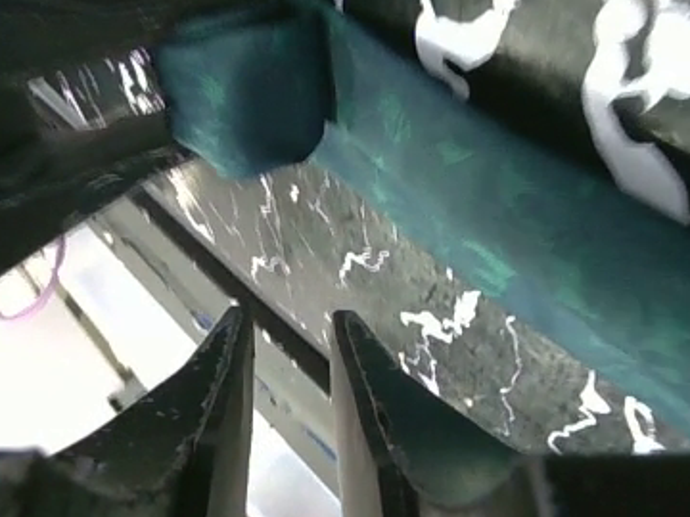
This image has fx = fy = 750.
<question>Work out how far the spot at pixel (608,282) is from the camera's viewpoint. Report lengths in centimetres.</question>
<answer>~13 centimetres.</answer>
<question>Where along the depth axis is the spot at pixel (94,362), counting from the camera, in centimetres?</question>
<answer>~260 centimetres.</answer>
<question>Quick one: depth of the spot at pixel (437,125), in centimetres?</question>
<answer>~15 centimetres.</answer>
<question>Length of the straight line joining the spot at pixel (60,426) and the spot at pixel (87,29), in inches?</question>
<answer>~99 inches.</answer>
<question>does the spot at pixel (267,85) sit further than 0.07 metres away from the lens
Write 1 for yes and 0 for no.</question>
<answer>1</answer>
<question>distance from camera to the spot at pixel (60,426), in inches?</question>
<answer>~96 inches.</answer>
